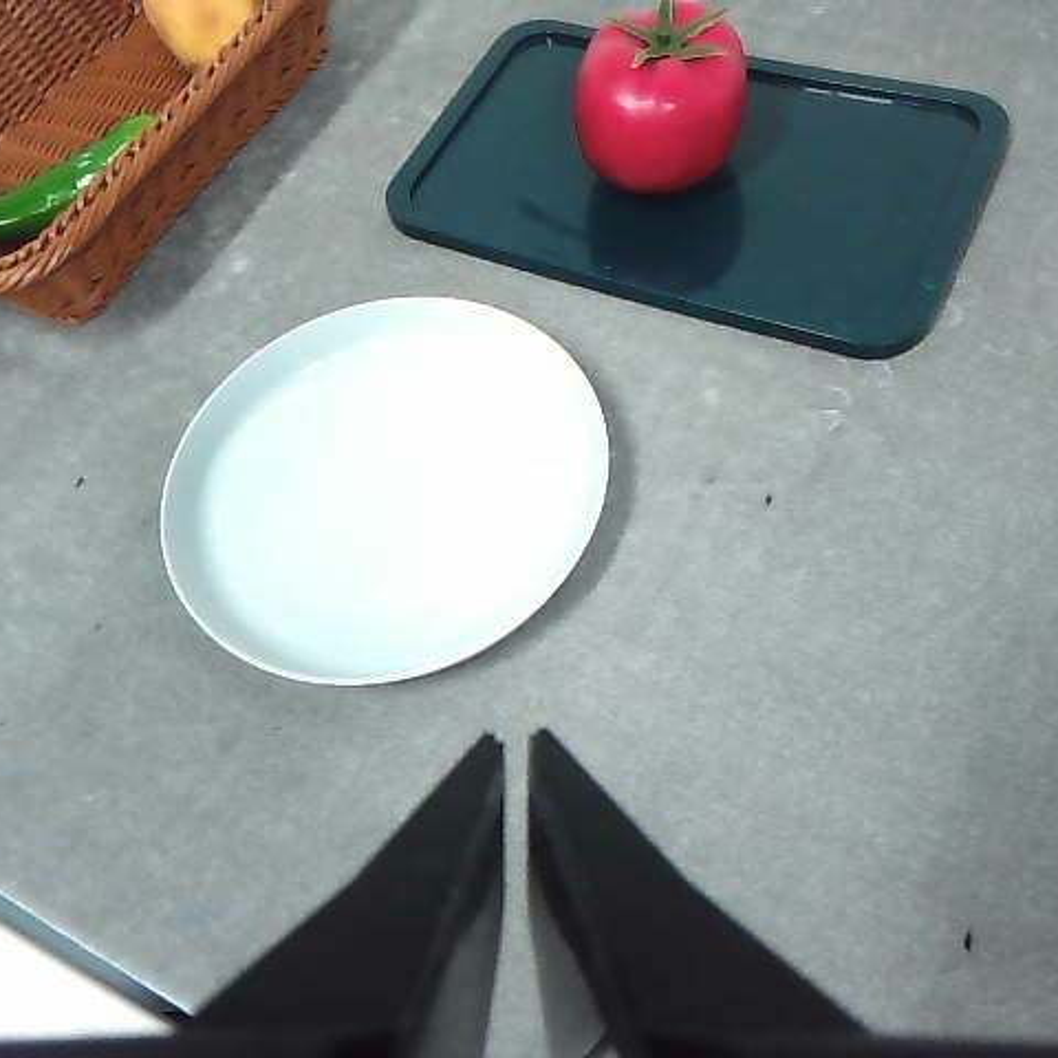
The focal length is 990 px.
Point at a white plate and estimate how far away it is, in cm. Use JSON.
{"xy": [386, 488], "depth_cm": 41.4}
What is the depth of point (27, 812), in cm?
37.2
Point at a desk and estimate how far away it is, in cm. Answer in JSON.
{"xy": [845, 620], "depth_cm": 35.8}
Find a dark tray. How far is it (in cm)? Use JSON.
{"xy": [845, 221], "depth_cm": 44.8}
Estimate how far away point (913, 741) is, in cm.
33.3
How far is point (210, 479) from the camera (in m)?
0.43
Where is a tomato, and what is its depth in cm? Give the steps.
Pixel: (662, 100)
Edge pixels: (574, 96), (746, 96)
Span in the image = 746 − 574 = 172 px
True span ≈ 7.5 cm
Distance from the camera = focal length × true span ÷ span in the image = 990 × 7.5 ÷ 172 = 43.2 cm
